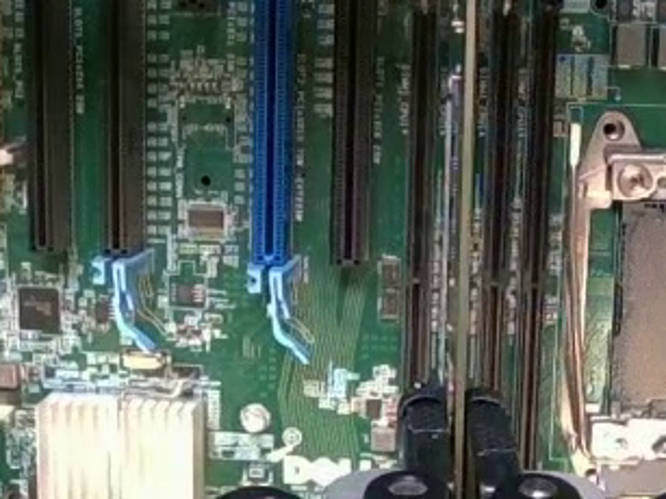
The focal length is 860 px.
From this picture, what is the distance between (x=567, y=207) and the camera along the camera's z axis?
0.721 ft

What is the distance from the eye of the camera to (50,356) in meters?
0.248

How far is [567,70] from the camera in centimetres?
21.5

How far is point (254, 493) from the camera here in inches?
4.29

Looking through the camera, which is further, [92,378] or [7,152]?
[92,378]

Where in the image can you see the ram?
(469,176)

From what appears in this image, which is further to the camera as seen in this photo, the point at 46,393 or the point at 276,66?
the point at 46,393

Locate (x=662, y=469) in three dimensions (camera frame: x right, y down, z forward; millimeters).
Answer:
(87, 58, 226)

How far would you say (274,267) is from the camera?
0.224 meters

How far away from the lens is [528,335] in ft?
0.736

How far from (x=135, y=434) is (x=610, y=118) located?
15.3cm

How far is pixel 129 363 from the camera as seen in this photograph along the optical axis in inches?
9.55

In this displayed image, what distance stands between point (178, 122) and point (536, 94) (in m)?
0.095

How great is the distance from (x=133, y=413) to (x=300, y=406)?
4.5 cm

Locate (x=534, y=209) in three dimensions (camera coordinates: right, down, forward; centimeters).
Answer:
(5.2, -1.0, 21.7)

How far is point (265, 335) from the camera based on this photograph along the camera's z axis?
0.783ft

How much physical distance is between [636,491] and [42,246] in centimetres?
16.9
